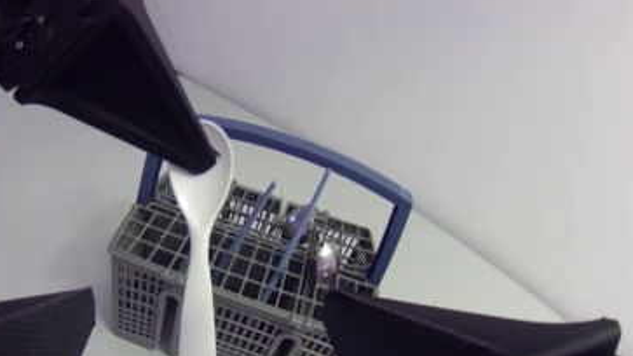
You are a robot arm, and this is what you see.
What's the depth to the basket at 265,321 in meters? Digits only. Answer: 0.285
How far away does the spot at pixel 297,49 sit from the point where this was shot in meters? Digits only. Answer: 0.783
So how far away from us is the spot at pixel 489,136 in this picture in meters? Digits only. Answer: 0.645
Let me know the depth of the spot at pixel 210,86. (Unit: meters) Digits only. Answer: 0.933
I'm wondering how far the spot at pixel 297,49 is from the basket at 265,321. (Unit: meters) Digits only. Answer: 0.620
